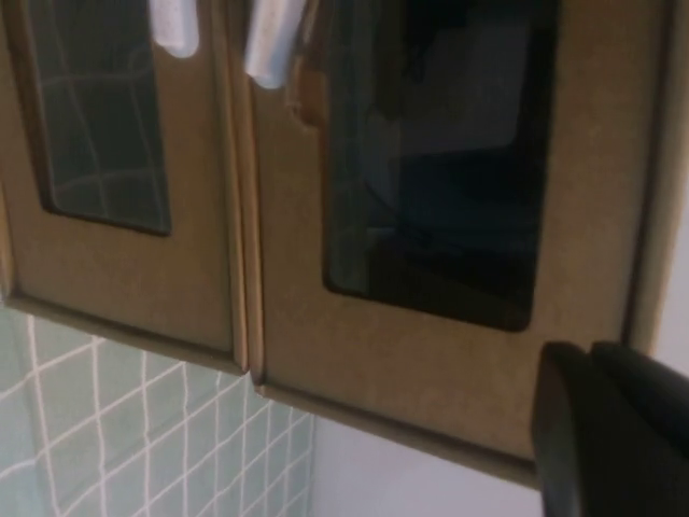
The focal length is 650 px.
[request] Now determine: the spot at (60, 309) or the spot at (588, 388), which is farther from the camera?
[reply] spot at (60, 309)
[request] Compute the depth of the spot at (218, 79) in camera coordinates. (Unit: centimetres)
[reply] 22.6
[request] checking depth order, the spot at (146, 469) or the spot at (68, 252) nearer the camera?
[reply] spot at (68, 252)
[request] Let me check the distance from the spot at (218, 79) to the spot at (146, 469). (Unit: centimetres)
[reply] 31.3
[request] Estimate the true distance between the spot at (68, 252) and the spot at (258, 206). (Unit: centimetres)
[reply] 10.8
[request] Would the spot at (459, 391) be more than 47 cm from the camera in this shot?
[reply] no
